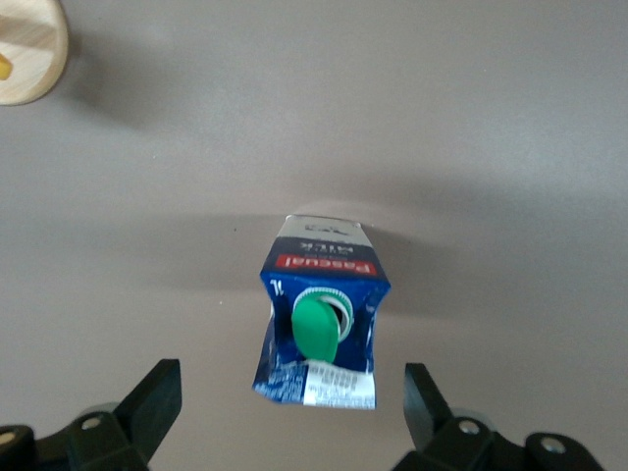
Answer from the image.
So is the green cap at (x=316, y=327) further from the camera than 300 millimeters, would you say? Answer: no
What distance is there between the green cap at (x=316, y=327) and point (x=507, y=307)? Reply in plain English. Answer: The segment joining the green cap at (x=316, y=327) and point (x=507, y=307) has a length of 303 millimeters.
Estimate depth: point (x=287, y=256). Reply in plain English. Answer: In camera coordinates, point (x=287, y=256) has a depth of 229 millimeters.
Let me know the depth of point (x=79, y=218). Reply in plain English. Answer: The distance from the camera to point (x=79, y=218) is 386 millimeters.
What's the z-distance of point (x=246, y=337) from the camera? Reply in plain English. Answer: Seen from the camera, point (x=246, y=337) lies at a depth of 416 millimeters.
